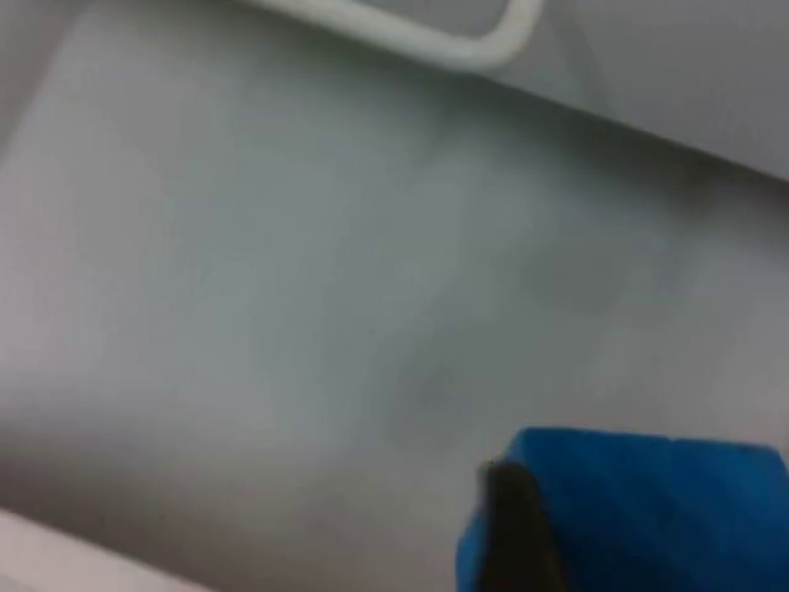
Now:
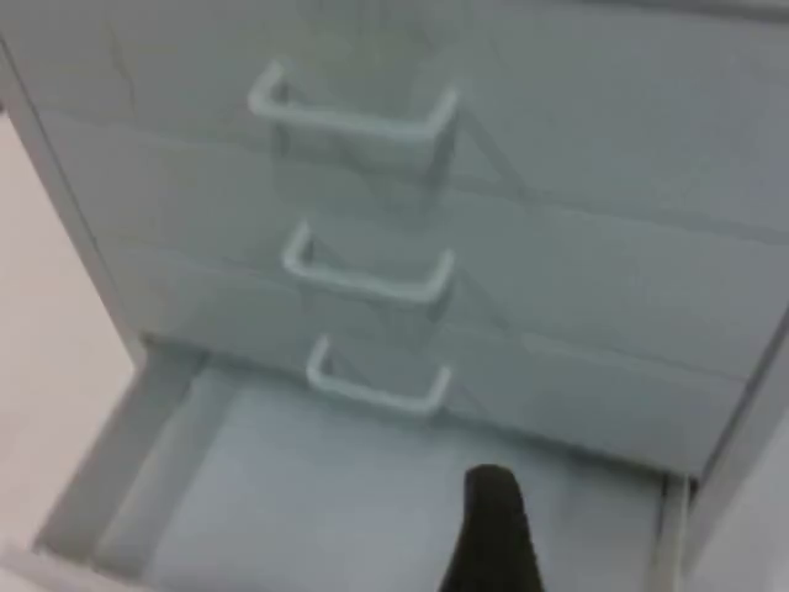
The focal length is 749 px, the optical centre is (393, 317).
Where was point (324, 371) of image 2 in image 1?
out of view
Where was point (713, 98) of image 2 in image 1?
out of view
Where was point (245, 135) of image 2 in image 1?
out of view
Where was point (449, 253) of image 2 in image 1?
out of view
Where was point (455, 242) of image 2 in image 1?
out of view
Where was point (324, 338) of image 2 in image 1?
out of view
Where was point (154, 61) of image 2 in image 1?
out of view
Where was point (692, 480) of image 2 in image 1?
out of view
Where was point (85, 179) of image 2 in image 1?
out of view
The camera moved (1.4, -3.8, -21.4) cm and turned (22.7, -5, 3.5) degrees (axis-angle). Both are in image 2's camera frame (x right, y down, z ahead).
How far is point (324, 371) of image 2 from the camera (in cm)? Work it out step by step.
Same point in image 1: out of view, so can't triangulate
Depth by eye ~ 39.5 cm
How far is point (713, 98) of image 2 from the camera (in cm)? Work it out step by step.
Same point in image 1: out of view, so can't triangulate
Depth by eye ~ 22.5 cm
